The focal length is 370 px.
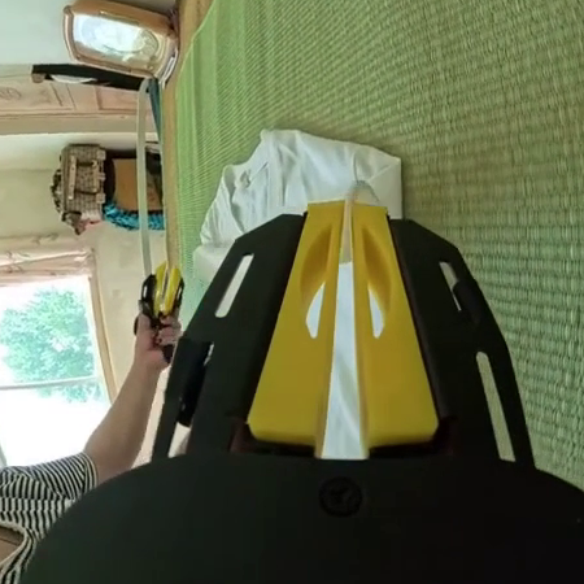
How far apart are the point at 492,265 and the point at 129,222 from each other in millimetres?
3527

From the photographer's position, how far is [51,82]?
1665mm

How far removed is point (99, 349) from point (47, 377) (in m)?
0.761

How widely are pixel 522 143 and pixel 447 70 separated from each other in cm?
8.2

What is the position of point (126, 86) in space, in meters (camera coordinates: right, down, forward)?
(-0.915, -1.035, 1.637)

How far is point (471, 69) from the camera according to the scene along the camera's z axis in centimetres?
19.3

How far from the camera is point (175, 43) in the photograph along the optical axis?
1.081 metres

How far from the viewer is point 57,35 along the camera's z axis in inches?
43.26

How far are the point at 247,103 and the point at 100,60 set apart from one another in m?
1.232

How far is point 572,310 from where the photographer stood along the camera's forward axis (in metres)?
0.169

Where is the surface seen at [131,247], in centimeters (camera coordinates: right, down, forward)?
(-173.3, -42.6, 375.3)

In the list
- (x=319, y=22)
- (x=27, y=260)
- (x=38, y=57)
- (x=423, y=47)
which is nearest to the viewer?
(x=423, y=47)

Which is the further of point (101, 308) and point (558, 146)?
point (101, 308)

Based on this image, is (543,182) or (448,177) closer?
(543,182)

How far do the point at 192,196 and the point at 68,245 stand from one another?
314.8 cm

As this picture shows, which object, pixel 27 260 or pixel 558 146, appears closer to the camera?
pixel 558 146

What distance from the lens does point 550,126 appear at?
0.157 metres

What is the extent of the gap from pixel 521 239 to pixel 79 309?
4326mm

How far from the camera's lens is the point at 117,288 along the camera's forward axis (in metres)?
3.769

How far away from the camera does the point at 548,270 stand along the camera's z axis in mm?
180

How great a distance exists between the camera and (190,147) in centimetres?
102.1

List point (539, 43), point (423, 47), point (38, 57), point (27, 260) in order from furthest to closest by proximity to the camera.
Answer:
point (27, 260) > point (38, 57) > point (423, 47) > point (539, 43)

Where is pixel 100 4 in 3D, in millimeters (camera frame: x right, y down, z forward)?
(-700, -926, 905)
